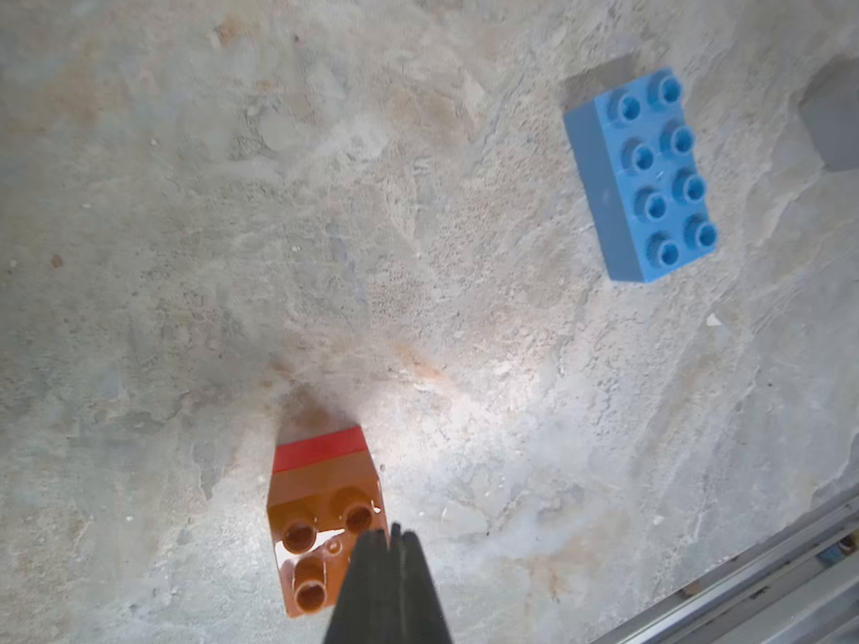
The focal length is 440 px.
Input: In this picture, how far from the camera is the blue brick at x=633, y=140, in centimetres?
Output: 14.8
